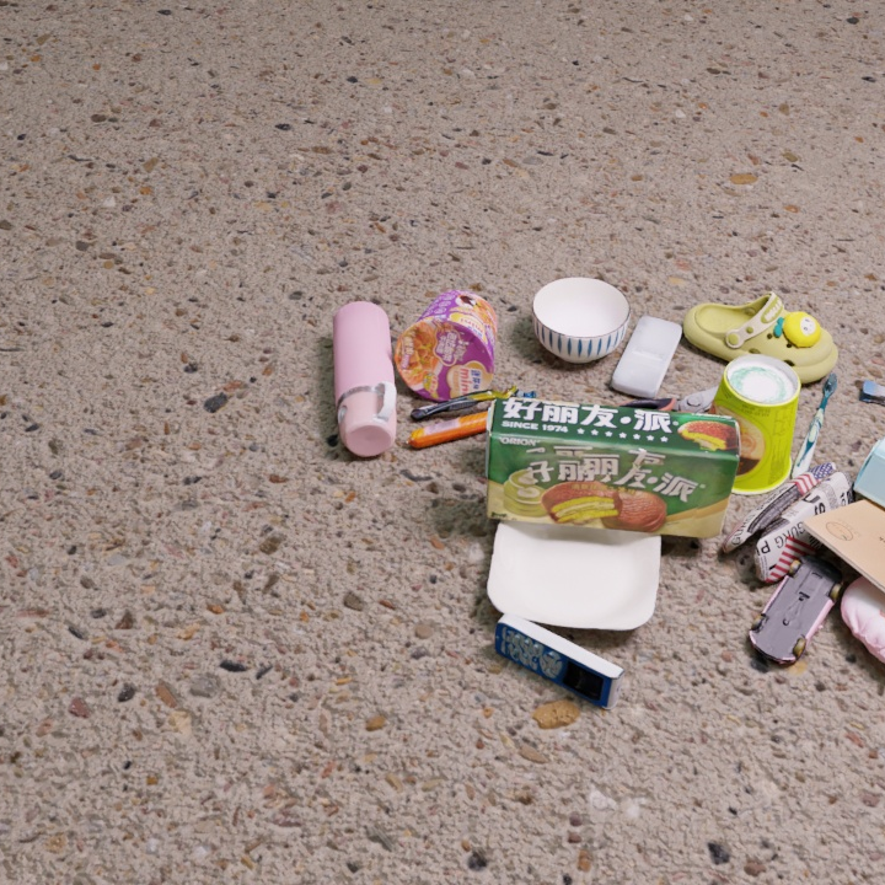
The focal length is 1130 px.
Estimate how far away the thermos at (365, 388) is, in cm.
124.6
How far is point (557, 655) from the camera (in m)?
1.008
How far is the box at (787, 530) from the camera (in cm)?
116.4
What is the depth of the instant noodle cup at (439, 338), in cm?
128.3
